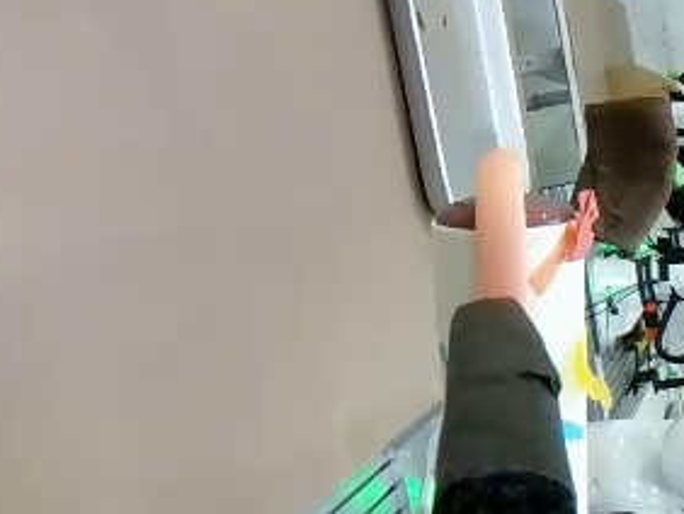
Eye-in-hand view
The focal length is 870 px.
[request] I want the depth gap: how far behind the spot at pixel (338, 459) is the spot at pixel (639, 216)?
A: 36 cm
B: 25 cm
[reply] B
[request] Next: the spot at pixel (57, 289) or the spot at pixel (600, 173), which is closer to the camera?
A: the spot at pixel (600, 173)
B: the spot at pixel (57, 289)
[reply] B
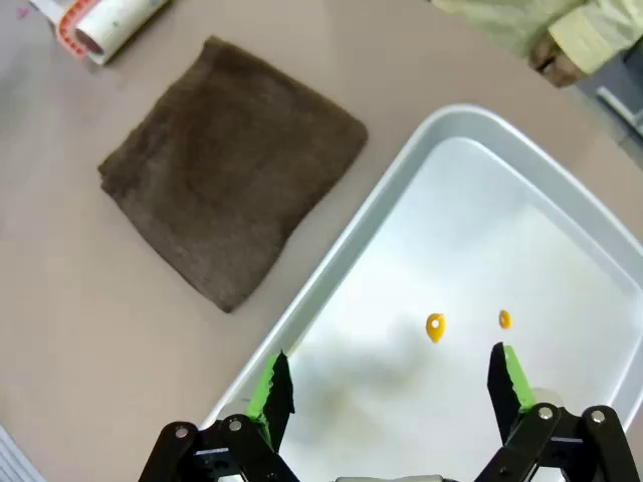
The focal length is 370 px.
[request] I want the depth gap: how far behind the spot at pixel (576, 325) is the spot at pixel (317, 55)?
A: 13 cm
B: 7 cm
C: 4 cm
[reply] C
